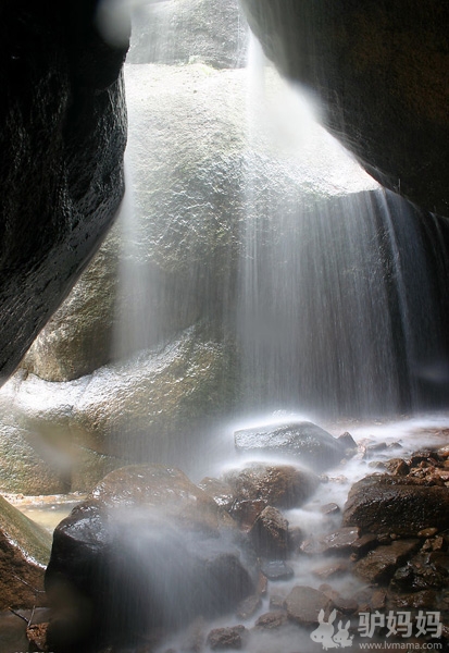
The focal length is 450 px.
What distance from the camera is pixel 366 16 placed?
325cm

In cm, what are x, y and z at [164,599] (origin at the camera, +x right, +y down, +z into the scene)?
(-43, 194, 321)

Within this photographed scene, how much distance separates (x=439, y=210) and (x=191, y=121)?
5.43m

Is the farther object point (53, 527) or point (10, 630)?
point (53, 527)

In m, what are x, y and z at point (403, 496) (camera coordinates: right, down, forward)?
(1.50, 1.42, 3.78)

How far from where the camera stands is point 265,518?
4035mm

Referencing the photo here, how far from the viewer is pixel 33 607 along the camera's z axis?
3309 millimetres

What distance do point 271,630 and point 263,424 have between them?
13.1 ft

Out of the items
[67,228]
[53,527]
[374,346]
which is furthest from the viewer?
[374,346]

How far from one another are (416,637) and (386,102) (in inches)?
158

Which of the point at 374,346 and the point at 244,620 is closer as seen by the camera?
the point at 244,620

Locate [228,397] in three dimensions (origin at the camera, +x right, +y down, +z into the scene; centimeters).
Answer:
(7, 109, 693)

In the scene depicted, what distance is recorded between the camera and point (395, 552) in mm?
3373

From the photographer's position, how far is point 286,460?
566 centimetres

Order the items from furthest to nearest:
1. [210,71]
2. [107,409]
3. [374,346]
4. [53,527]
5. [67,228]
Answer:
[210,71] > [374,346] > [107,409] > [53,527] > [67,228]

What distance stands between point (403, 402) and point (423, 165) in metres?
4.92

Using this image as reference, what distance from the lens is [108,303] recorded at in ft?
23.9

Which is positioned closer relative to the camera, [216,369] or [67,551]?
[67,551]

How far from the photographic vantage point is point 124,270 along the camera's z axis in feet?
24.5

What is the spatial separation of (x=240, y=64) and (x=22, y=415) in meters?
10.1

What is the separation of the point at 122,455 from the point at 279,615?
3693 mm

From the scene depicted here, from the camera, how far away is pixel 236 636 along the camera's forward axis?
290 centimetres

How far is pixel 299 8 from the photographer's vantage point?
3561 mm
